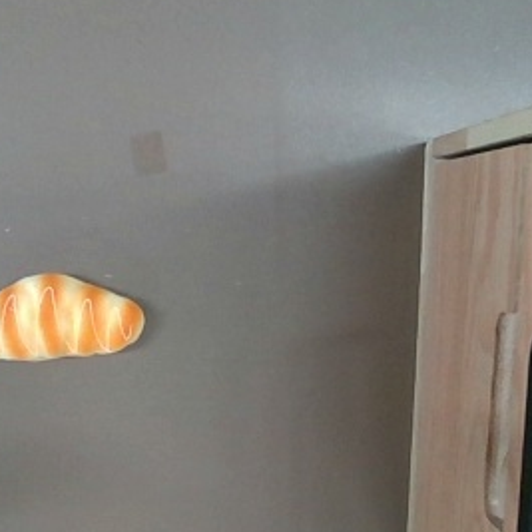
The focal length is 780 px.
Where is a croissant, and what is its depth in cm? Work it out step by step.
Position in the image: (52, 319)
Opposite edges: (45, 273), (53, 358)
Size in pixels = √((53 - 45)² + (358 - 273)²) = 85 px
Real size ≈ 6.2 cm
Distance = focal length · real size / size in pixels = 780 · 6.2 / 85 = 56.9 cm
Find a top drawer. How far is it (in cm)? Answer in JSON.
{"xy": [483, 339], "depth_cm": 46.1}
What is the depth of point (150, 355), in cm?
59.1
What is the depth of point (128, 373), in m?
0.59
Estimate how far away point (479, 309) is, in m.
0.47
